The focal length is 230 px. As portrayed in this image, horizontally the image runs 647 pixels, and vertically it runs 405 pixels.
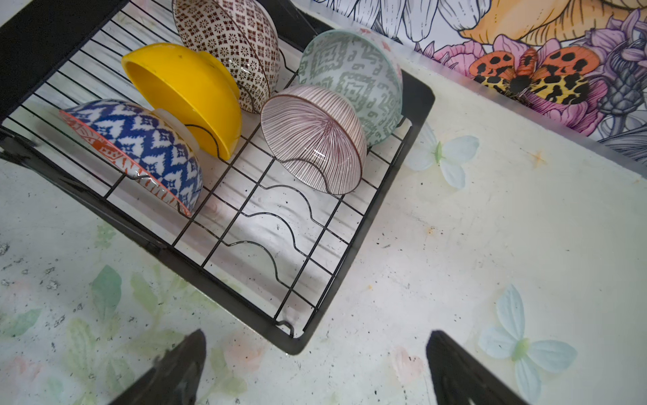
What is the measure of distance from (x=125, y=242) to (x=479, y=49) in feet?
1.708

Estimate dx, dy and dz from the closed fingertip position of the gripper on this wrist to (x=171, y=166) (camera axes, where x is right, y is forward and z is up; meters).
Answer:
(-0.116, 0.087, 0.087)

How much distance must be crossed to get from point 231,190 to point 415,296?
0.819 feet

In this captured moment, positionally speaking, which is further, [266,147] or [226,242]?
[266,147]

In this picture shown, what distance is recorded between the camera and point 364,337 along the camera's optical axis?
0.254 m

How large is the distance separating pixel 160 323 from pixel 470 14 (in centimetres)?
51.5

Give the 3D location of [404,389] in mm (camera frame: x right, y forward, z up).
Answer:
(96, 246, -177)

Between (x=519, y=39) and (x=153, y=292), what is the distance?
53.3 centimetres

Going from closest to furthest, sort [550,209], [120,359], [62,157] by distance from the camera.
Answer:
[120,359] < [62,157] < [550,209]

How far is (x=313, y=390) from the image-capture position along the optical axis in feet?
0.785

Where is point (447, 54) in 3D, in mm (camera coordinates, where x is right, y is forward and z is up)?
(202, 351, 232)

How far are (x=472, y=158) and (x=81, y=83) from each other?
1.703 ft

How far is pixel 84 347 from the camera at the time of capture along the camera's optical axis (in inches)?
9.17

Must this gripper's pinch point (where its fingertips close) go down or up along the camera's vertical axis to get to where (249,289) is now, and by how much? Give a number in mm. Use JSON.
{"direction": "down", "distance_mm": 28}

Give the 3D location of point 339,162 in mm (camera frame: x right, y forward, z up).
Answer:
(26, 256, 55)

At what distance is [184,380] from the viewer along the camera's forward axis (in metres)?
0.077

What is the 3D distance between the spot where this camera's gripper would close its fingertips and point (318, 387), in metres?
0.189

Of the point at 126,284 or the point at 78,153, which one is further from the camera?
the point at 78,153

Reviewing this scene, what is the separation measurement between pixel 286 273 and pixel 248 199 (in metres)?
0.090

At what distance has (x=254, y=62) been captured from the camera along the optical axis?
213 mm

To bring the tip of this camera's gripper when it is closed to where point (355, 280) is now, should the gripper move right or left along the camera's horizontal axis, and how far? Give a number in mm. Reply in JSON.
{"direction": "right", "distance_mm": 46}

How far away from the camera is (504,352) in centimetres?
26.1

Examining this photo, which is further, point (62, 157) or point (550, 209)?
point (550, 209)

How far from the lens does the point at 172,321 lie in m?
0.243

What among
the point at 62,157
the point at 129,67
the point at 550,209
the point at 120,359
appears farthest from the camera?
the point at 550,209

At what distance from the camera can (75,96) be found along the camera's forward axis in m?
0.283

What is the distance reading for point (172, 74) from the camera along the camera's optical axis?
0.178 metres
